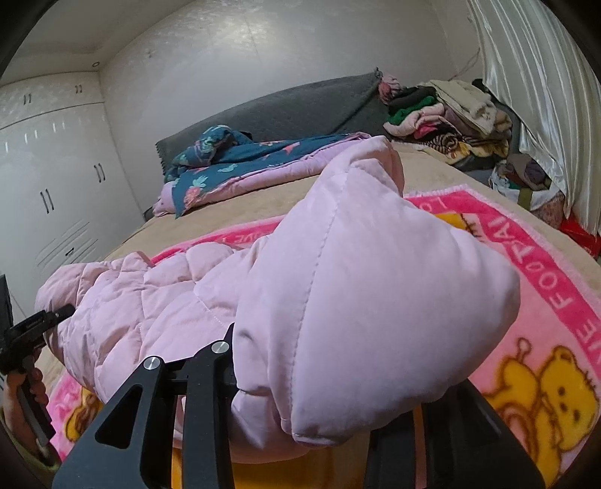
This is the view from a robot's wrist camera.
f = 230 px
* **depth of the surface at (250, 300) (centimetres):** 7
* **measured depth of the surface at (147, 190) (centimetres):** 224
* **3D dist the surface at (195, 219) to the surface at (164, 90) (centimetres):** 185
